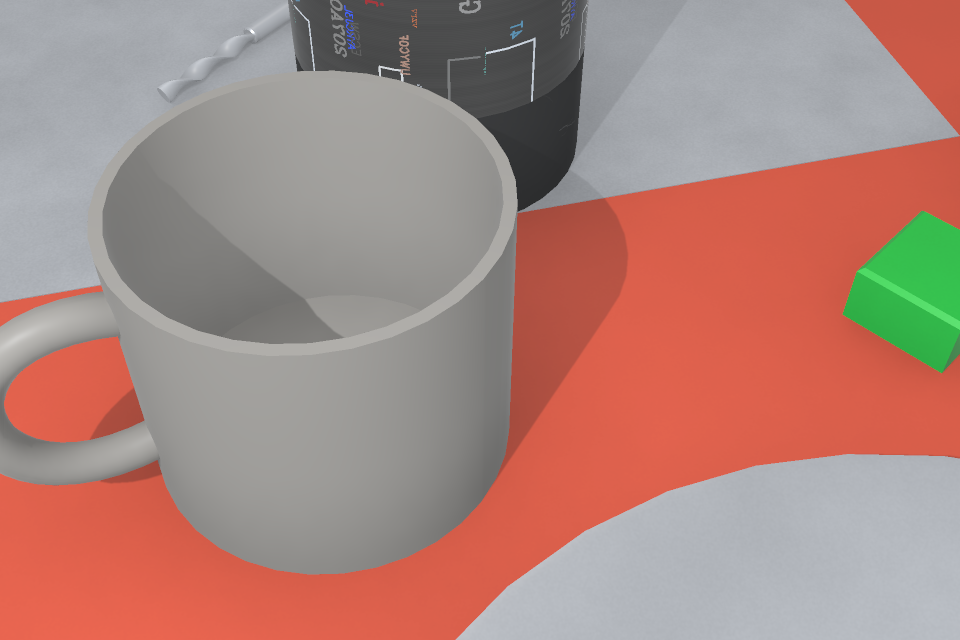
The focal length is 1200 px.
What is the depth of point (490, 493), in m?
0.30
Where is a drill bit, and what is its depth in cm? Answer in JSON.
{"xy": [227, 50], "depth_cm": 41.6}
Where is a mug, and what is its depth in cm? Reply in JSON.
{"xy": [293, 261], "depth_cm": 32.5}
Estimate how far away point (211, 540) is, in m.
0.29
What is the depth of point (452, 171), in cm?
28.7
